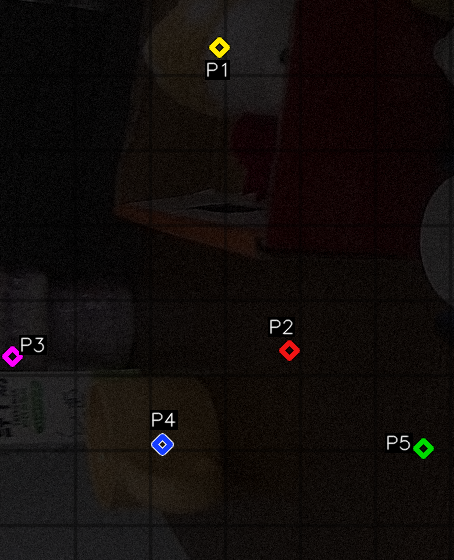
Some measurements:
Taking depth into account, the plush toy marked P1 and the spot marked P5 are 7.2 inches apart.
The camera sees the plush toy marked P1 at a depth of 9.2 inches.
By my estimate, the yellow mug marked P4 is 14.6 inches from the camera.
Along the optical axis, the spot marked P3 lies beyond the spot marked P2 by 10.0 inches.
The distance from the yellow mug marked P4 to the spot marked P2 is 4.8 inches.
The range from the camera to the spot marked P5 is 8.1 inches.
